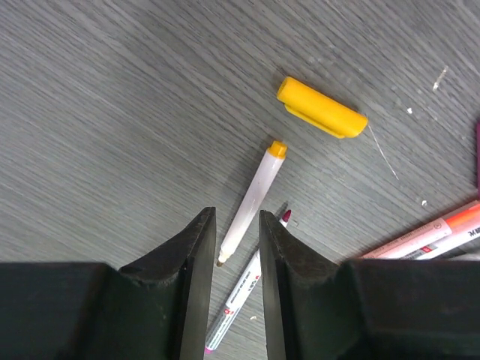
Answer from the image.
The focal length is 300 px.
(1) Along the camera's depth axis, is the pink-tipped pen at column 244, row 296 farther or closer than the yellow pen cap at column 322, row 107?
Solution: farther
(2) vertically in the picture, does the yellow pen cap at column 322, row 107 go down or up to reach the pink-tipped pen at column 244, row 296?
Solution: down
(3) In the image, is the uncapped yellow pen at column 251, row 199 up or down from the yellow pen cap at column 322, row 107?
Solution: down
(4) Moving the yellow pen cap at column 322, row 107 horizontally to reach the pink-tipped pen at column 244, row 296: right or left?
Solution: left
